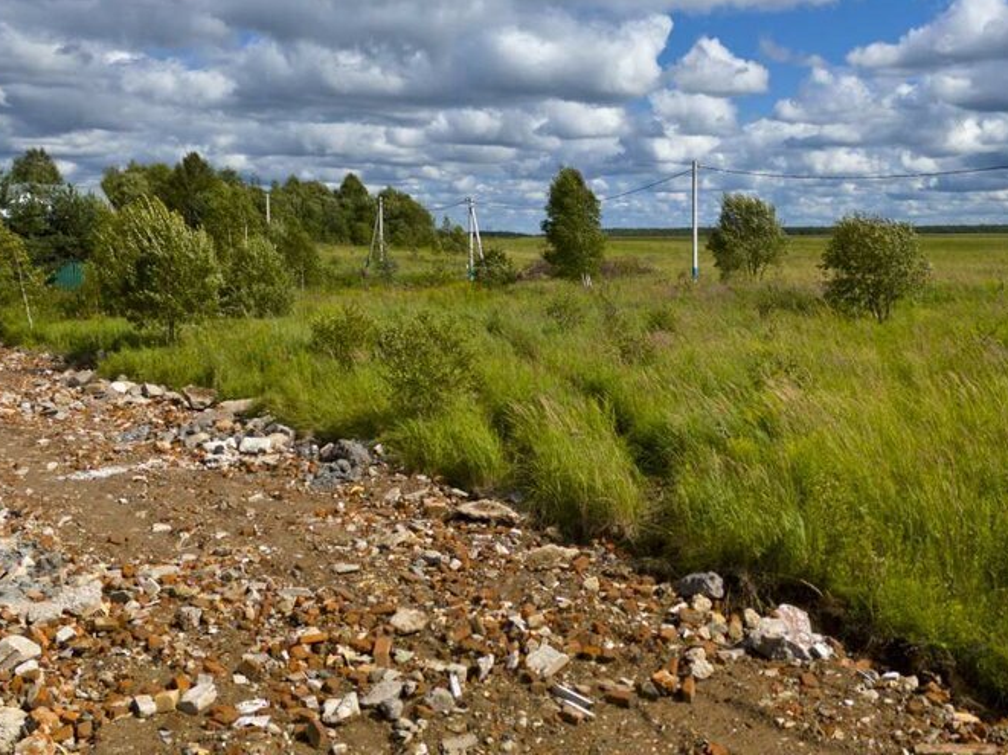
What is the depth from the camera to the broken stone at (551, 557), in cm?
599.0
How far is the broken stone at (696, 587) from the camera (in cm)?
531.2
